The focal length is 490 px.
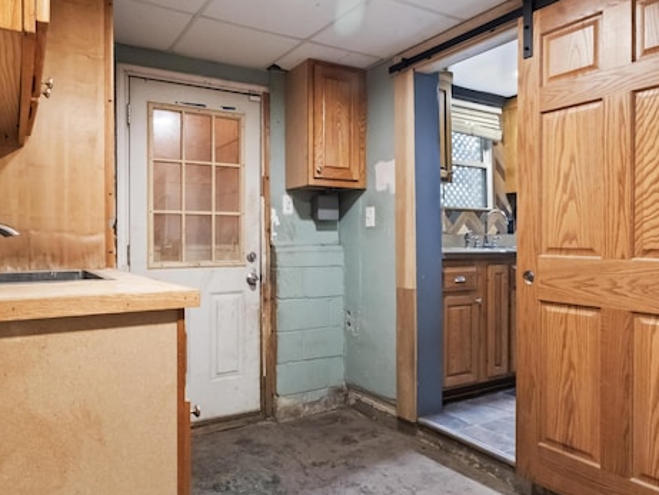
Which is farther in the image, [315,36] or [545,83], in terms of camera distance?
[315,36]

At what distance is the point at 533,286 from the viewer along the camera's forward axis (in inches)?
81.7

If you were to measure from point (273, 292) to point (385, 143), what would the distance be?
1.16 m

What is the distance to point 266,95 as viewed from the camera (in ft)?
10.2

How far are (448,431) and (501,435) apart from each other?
272mm

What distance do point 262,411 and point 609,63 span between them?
2.54 m

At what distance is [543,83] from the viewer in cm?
205

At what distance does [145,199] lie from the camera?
2.73 m

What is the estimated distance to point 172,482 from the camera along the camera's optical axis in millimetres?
994

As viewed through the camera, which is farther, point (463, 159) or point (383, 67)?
point (463, 159)

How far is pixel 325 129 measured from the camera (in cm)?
296

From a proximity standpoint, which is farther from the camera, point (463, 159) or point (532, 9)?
point (463, 159)

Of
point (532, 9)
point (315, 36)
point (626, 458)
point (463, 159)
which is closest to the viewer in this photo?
point (626, 458)

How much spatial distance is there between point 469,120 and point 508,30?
1813 mm

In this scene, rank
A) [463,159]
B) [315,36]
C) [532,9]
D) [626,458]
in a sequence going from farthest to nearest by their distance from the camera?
[463,159], [315,36], [532,9], [626,458]

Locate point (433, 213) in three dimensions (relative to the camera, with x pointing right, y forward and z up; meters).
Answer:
(0.59, 2.85, 0.19)

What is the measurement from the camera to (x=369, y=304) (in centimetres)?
311

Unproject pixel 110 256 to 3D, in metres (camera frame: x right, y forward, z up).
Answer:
(-0.89, 1.95, -0.04)

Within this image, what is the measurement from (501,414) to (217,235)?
1999 mm

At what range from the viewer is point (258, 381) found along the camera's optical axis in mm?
3055

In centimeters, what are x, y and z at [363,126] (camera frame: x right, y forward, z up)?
(21, 312, 76)

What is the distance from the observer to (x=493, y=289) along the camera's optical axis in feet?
10.6

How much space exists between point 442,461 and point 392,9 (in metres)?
2.20
